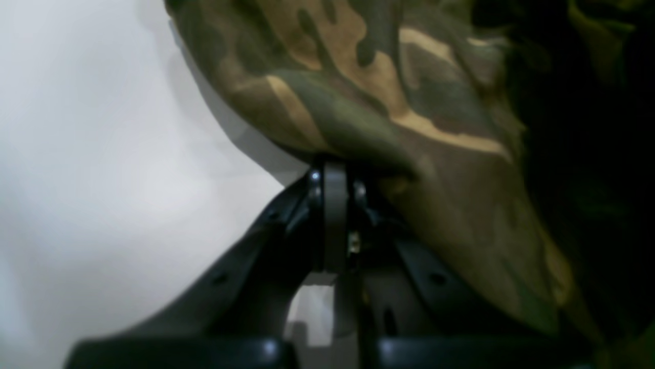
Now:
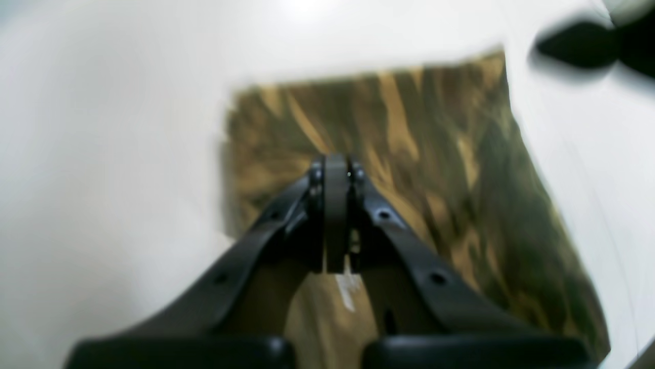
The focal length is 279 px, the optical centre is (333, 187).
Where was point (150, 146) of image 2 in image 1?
[84, 82]
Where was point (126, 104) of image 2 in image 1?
[48, 32]
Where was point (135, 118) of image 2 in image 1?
[61, 48]
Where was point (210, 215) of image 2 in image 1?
[174, 163]
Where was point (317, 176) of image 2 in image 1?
on the gripper
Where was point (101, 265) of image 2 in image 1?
[42, 247]
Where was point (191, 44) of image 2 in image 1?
out of view
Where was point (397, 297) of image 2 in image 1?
on the gripper
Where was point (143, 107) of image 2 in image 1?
[69, 32]
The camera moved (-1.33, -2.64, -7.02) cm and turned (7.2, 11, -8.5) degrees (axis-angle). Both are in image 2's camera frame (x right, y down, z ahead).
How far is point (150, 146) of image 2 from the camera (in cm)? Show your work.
In image 1: (84, 82)
Lens distortion: small
Without the rotation = (84, 82) rotated by (-7.2, -11, 8.5) degrees = (6, 58)
Shift in x = 6 − 150 = -144 px
Pixels from centre = 6 − 333 = -327 px
Depth = (focal length × move right − pixels from centre × move ahead) ÷ shift = (279 × (-1.33) − (-327) × (-7.02)) ÷ (-144) = (-371.07 − 2295.54) ÷ (-144) = -2666.61 ÷ (-144) = 18.5 cm
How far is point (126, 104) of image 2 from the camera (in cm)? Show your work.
In image 1: (48, 32)
Lens distortion: too large to triangulate
Depth ≈ 18.5 cm
